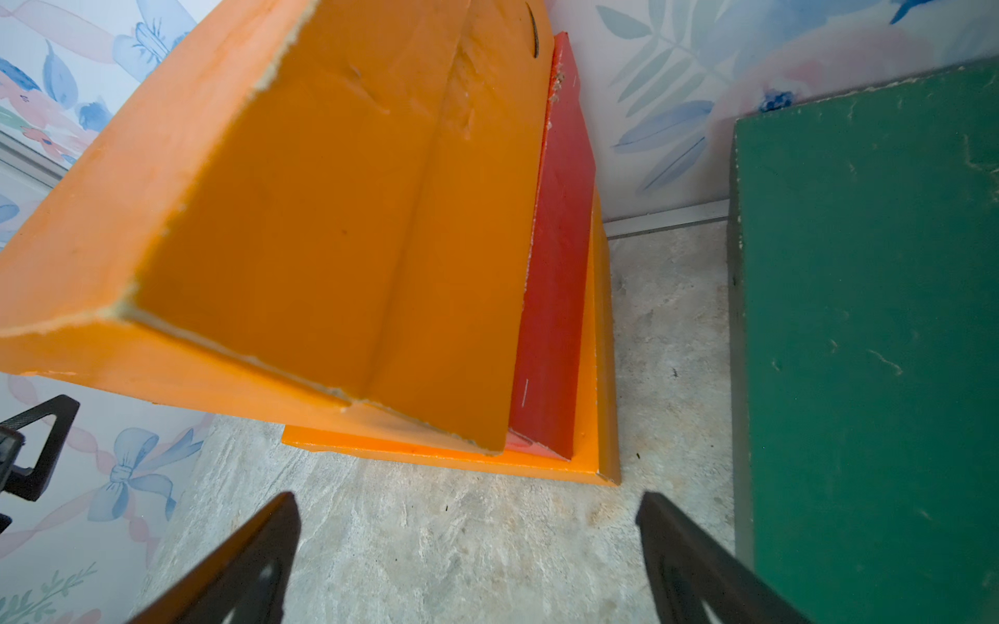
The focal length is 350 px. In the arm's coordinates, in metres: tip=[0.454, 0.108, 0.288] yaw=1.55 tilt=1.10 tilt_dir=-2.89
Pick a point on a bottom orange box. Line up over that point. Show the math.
Bottom orange box: at (594, 464)
Going straight down, the gripper lands at: (625, 543)
Error right in the image ≈ 0.005 m, after correcting for the viewing angle (in raw pixels, the point is left of the landing spot)
Error up in the image ≈ 0.038 m
Image right, in the arm's axes = (cos(yaw), sin(yaw)) = (cos(1.55), sin(1.55)) = (0.021, 1.000)
Image up, in the arm's axes = (-sin(yaw), cos(yaw)) = (-1.000, 0.021)
Move = error right · image right + error up · image up = 0.005 · (0.021, 1.000) + 0.038 · (-1.000, 0.021) = (-0.038, 0.006) m
Goal = tip + move = (0.454, 0.108) + (-0.038, 0.006) = (0.416, 0.114) m
Length of the move = √((-0.038)² + 0.006²) = 0.038 m
Lined up already (within 0.02 m)? 0.038 ≥ 0.02, so no
